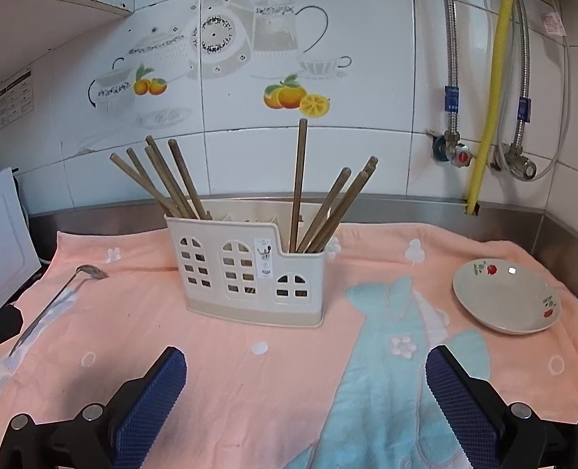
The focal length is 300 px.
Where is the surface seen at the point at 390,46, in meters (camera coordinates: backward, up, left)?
(-0.371, 0.289, -0.146)

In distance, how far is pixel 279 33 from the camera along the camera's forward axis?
1.237 feet

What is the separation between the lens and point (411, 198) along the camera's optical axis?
0.457m

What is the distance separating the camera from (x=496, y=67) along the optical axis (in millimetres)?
314

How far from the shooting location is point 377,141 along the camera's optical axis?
1.442 feet

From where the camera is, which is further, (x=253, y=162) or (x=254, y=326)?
(x=253, y=162)

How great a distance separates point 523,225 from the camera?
0.441 meters

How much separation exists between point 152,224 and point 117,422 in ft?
1.593

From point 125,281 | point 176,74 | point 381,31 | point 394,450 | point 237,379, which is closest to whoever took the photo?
point 394,450

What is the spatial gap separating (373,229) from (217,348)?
0.967ft

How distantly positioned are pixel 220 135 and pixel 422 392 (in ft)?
1.479

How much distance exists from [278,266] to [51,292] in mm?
421

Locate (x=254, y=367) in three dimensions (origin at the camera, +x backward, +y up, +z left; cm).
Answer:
(-30.7, -14.6, 4.0)

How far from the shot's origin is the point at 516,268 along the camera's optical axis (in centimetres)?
39.9

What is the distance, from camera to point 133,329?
0.356 meters

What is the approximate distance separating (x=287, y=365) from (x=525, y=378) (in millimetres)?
289

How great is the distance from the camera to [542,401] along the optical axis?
20.4 centimetres

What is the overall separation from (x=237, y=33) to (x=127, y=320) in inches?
17.82

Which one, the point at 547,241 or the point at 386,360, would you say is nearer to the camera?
the point at 386,360

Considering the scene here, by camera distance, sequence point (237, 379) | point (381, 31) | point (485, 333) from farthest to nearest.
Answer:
1. point (381, 31)
2. point (485, 333)
3. point (237, 379)

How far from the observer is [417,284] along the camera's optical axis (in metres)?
0.436

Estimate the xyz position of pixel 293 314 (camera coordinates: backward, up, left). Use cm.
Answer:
(-35.8, -9.7, -0.5)
